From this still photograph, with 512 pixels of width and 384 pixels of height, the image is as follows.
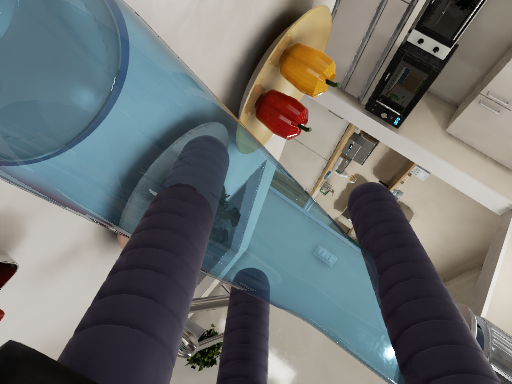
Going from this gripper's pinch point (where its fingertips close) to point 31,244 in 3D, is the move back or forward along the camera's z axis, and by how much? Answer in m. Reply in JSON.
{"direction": "forward", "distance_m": 0.230}

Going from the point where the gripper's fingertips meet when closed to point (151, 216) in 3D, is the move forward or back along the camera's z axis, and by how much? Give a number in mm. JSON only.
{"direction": "back", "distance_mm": 64}

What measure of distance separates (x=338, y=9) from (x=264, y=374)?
247.4 cm

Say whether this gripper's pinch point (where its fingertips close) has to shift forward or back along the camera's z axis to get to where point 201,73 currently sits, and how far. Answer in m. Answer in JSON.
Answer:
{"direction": "forward", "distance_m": 0.308}

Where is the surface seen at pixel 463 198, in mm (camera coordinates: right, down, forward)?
(1927, 60, 3219)

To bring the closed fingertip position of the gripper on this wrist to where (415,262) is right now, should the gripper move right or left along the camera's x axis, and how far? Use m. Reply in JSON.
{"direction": "right", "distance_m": 0.033}

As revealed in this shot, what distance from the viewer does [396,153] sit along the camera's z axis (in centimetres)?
333.8

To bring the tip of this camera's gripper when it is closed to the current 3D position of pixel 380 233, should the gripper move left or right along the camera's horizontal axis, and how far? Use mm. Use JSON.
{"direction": "right", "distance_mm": 28}

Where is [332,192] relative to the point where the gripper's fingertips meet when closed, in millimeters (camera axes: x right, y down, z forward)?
(899, -1, 3966)

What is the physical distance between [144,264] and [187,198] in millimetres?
24

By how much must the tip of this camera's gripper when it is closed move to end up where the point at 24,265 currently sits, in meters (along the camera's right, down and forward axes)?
(-0.263, 0.074, 0.241)

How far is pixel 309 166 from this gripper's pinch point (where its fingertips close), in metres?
3.26

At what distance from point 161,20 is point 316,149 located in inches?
113.60

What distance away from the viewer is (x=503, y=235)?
2152 mm

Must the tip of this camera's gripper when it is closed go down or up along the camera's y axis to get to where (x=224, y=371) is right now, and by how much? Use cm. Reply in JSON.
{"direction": "down", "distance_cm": 5.0}

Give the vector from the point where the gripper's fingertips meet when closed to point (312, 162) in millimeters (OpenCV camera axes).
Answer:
(528, -287, 3147)

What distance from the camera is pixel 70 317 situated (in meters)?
0.56

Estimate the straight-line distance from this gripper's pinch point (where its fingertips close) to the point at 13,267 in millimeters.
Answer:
318

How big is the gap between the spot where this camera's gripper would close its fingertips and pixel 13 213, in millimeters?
297

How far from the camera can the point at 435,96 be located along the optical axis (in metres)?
2.74
